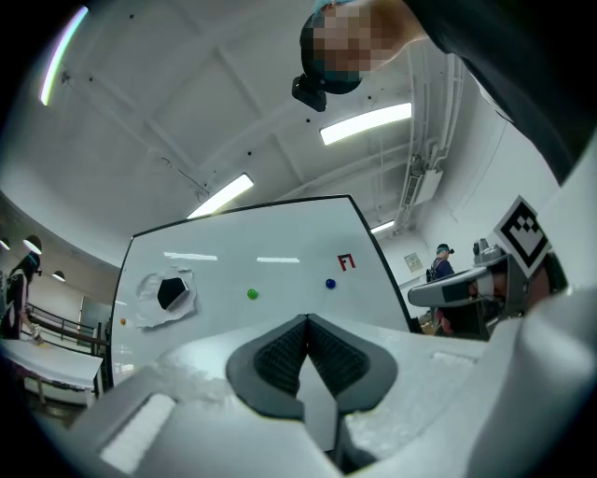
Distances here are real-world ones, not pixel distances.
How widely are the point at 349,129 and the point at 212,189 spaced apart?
2637 millimetres

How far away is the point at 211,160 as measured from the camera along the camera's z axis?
2010 mm

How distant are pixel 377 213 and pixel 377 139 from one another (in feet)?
6.670

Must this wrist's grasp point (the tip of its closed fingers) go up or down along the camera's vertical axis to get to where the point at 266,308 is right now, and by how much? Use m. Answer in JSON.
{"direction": "down", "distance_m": 0.140}

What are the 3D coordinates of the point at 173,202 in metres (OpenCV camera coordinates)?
(-2.688, -0.827, 2.303)

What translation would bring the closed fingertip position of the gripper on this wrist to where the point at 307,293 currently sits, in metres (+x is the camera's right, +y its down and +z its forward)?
(0.008, 0.102, 0.294)

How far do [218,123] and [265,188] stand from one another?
144.3 cm

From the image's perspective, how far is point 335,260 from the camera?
0.465 metres

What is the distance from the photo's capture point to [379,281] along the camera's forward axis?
1.392 ft

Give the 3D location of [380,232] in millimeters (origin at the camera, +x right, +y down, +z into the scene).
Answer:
(2498, -272, 4168)

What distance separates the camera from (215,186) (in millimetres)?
2433

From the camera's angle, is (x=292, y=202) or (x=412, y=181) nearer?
(x=292, y=202)

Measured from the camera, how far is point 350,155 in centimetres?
235.1

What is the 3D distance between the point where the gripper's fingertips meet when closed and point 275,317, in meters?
0.312

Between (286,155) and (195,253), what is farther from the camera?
(286,155)

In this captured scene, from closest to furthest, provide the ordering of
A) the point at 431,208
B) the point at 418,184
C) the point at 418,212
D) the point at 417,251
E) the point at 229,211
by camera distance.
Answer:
the point at 229,211 < the point at 418,184 < the point at 431,208 < the point at 418,212 < the point at 417,251

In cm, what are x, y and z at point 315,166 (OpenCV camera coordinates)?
(26.2, -142.8, 249.4)

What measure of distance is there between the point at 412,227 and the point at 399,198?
5.244ft

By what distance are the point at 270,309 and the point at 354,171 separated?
2.874 meters

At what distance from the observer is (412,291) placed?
5.81 inches

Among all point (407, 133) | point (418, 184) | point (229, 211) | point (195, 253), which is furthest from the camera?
point (418, 184)

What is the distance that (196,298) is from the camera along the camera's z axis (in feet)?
1.236

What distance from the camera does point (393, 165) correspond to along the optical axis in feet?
7.524

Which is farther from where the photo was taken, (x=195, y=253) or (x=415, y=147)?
(x=415, y=147)

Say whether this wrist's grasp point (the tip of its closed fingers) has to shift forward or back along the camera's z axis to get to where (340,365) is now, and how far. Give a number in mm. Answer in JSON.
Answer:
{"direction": "back", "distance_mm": 48}

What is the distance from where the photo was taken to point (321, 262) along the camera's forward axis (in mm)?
459

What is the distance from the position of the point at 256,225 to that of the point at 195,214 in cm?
196.0
